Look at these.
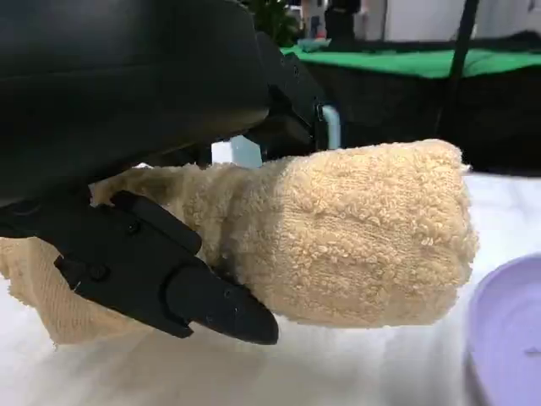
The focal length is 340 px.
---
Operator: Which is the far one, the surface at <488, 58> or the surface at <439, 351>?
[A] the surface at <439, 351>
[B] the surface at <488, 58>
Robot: [B]
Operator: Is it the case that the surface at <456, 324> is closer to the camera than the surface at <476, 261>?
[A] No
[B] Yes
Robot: [B]
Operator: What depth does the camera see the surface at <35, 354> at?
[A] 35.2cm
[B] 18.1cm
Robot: [B]
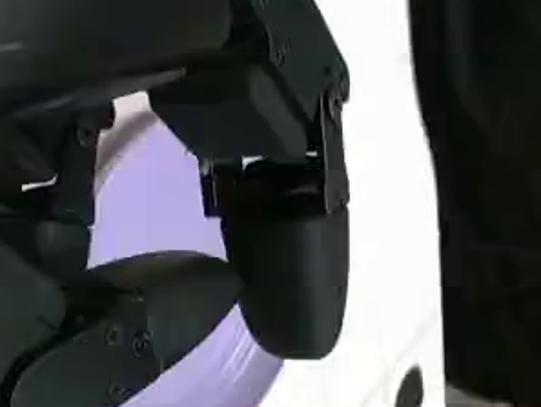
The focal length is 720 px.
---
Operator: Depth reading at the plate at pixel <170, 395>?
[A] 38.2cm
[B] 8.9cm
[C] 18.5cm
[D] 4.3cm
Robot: [A]
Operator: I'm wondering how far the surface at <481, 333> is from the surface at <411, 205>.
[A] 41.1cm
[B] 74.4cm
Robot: [A]
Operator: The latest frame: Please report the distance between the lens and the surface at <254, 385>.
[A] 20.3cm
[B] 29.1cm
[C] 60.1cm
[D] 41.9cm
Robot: [D]
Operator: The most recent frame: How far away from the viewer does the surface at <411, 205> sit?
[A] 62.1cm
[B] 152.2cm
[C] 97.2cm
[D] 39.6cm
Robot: [A]
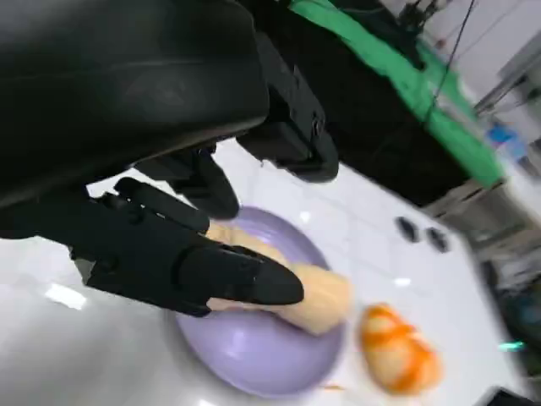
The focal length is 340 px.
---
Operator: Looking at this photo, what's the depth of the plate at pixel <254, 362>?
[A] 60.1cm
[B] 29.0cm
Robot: [B]
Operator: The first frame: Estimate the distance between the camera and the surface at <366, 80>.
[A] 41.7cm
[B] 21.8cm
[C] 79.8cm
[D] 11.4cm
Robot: [C]
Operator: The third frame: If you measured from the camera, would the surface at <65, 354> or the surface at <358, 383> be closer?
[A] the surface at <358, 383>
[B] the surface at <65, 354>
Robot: [B]
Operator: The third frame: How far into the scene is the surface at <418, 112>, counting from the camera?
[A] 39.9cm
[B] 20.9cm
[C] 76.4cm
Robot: [C]
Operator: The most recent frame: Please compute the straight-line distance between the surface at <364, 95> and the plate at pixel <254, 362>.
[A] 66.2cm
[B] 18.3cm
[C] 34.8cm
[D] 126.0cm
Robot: [A]
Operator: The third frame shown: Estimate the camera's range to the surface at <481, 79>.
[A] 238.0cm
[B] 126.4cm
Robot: [B]
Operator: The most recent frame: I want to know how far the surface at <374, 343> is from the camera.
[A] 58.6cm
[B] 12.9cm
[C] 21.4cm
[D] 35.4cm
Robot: [D]
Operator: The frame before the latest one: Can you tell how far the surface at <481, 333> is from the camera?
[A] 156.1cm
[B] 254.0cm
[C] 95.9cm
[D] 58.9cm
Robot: [C]
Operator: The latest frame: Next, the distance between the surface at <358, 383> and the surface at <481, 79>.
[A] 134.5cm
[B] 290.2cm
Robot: [A]
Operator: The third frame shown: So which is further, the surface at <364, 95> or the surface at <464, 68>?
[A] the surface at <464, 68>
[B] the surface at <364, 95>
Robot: [A]
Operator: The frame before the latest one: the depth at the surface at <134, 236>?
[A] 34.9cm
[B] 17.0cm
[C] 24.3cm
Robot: [A]
